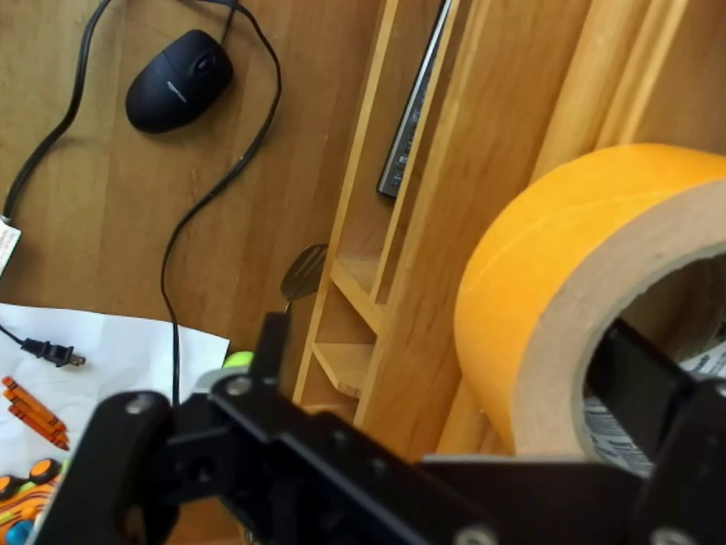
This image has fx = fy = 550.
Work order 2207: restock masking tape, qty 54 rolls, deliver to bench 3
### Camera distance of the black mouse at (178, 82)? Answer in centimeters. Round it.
Approximately 48 cm

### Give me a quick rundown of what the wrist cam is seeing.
The view looks down on a wooden surface with a black computer mouse, dark cables and a white sheet of paper with orange crayons near it. A wooden tray or drawer with dividers runs through the middle and has a dark device with buttons in it. Black gripper parts fill the bottom edge, with a big yellow-orange roll of tape on the right.

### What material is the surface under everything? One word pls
Wood

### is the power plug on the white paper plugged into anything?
No, it's unplugged

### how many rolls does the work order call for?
54 rolls

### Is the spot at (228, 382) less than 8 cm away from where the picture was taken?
No

